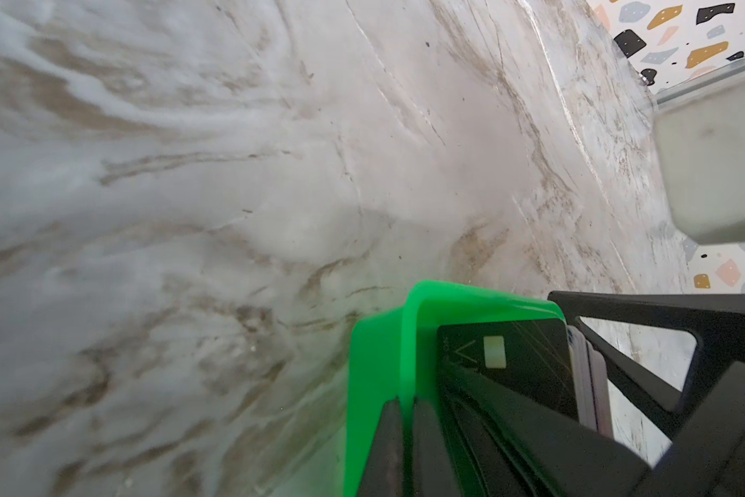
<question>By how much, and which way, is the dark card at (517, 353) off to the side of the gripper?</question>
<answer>right by 4 centimeters</answer>
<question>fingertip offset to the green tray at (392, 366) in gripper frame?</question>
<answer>left by 0 centimeters; up by 1 centimeter; forward by 1 centimeter</answer>
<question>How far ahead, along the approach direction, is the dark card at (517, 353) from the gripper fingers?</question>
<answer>3 centimeters</answer>
